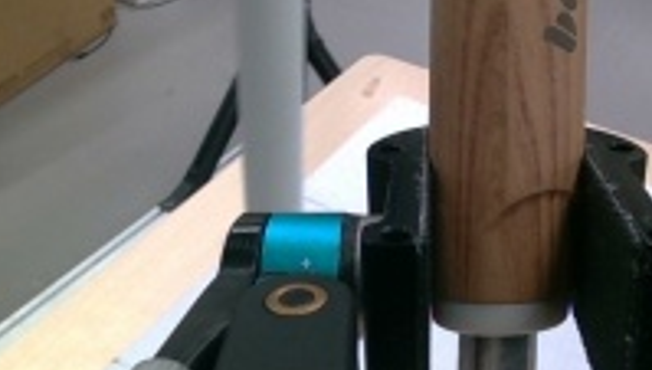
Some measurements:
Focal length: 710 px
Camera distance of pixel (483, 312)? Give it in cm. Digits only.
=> 9.3
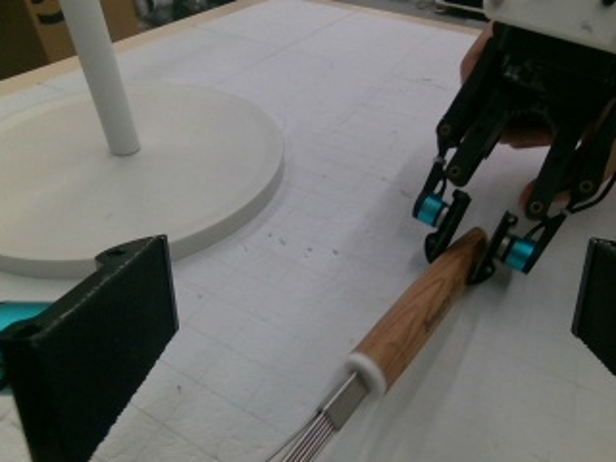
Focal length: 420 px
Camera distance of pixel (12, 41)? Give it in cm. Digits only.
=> 155.8
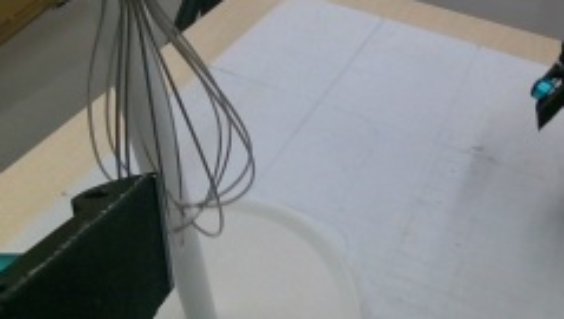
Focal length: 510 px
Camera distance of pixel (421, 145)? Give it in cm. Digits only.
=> 47.6
